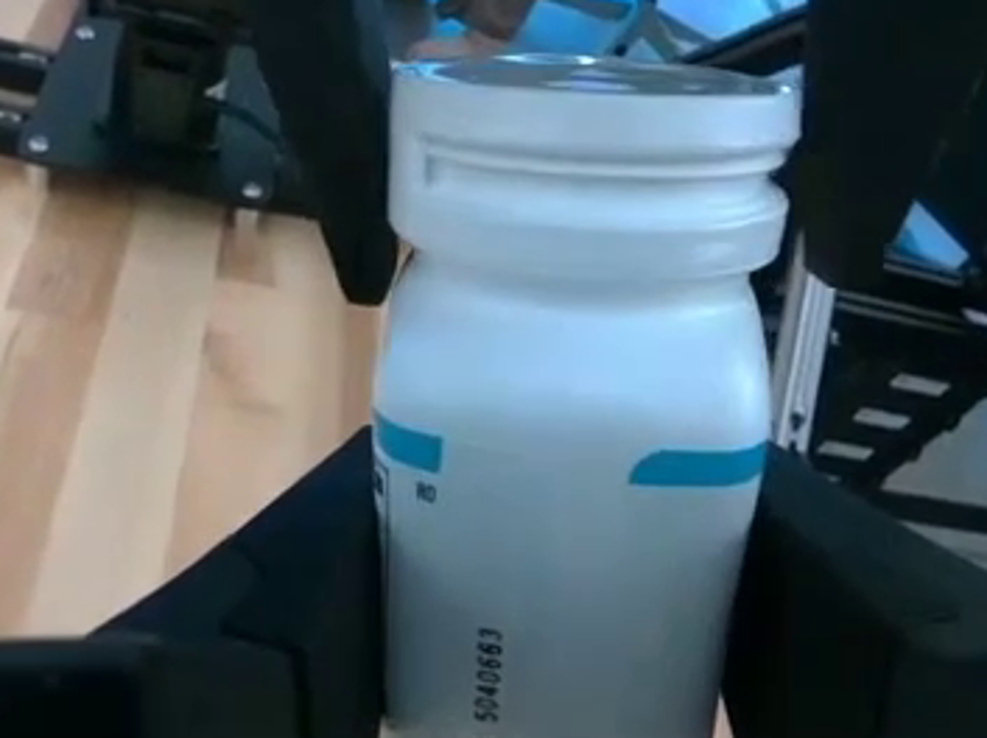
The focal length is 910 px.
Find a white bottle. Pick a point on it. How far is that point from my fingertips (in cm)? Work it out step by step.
Where the fingertips would meet: at (529, 466), depth ≈ 11.0 cm
White bottle: at (582, 401), depth ≈ 7.1 cm
Ahead = object depth - fingertip depth = 7.1 - 11.0 = -3.9 cm
Right of the fingertips ≈ 0.1 cm
Down from the fingertips ≈ -1.2 cm
Distance = √(ahead² + right² + down²) = √((-3.9)² + 0.1² + (-1.2)²) = 4.1 cm
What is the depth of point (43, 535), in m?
0.341
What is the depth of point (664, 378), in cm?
7.2
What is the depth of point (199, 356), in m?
0.423
